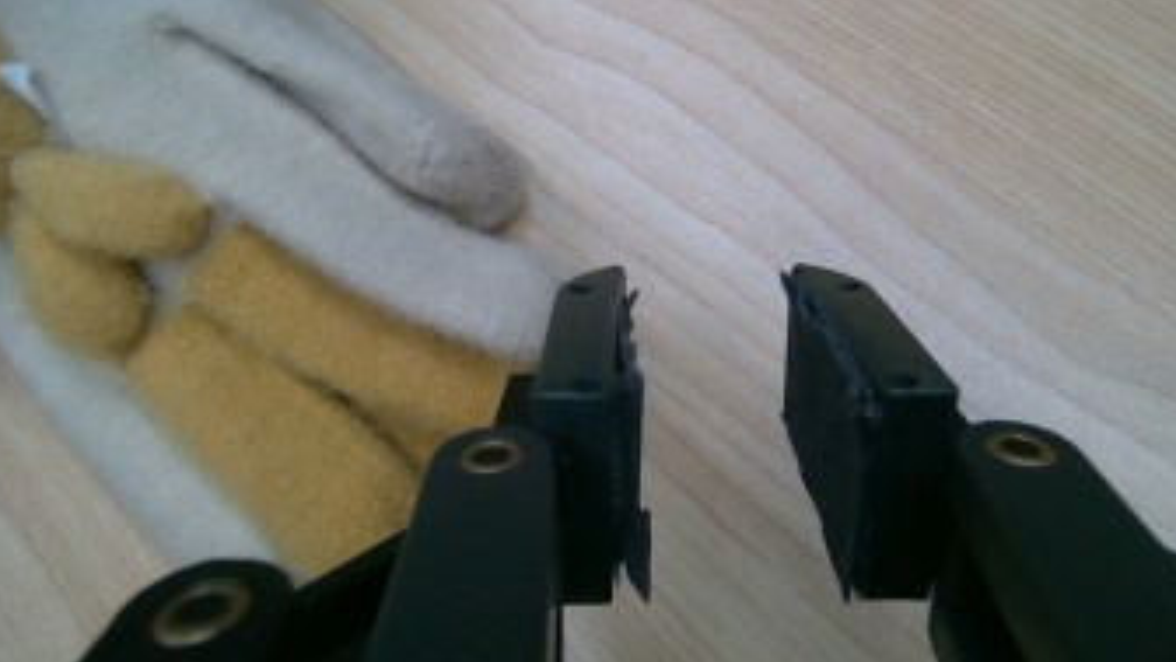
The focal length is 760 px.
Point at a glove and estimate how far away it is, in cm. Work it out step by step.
Pixel: (208, 82)
Edges: (14, 358), (303, 2)
Apparent size = √((303 − 14)² + (358 − 2)²) = 459 px
Real size ≈ 8.4 cm
Depth = focal length × real size / apparent size = 760 × 8.4 / 459 = 13.9 cm
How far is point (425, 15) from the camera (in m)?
0.183
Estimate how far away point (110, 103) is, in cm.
12.9
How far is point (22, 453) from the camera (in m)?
0.147
